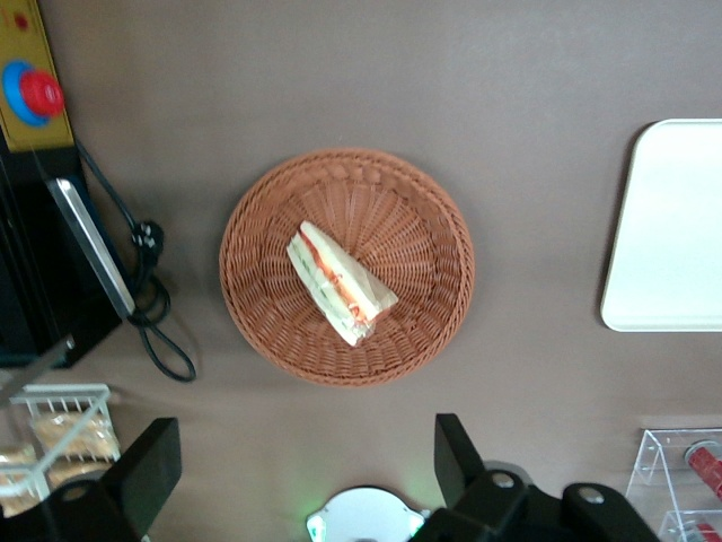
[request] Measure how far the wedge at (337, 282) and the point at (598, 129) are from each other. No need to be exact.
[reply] about 344 mm
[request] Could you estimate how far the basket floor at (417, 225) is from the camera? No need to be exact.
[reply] about 523 mm
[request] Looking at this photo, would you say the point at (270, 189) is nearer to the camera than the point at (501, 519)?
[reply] nope
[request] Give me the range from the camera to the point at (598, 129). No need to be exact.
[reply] about 496 mm
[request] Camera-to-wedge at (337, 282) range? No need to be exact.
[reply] about 467 mm
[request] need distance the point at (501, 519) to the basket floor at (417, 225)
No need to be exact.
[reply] about 446 mm
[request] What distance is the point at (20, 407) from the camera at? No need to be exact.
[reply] about 641 mm
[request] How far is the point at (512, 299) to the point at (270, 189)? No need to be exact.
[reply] about 337 mm
